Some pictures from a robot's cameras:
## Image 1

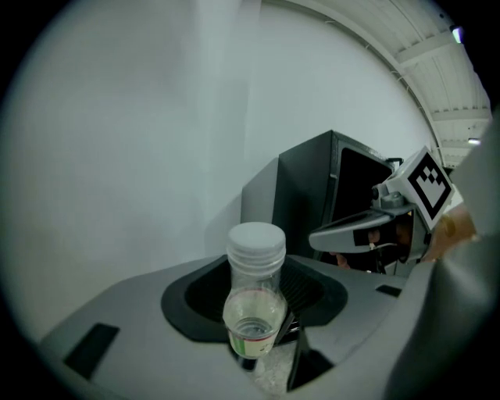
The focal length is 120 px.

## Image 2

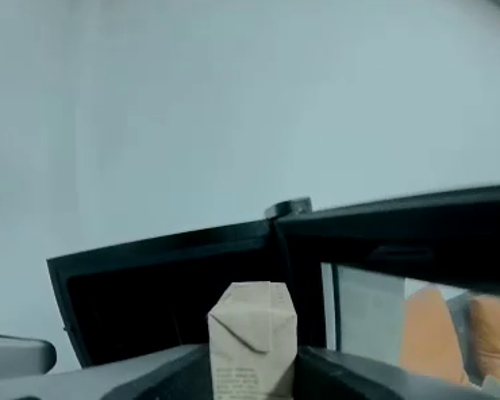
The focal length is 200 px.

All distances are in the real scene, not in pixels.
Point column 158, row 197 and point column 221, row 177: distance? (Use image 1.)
282mm

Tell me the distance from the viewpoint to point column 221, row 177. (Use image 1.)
476mm

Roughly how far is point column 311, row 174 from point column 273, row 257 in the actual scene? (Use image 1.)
291mm

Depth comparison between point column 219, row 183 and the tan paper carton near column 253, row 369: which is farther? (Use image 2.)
point column 219, row 183

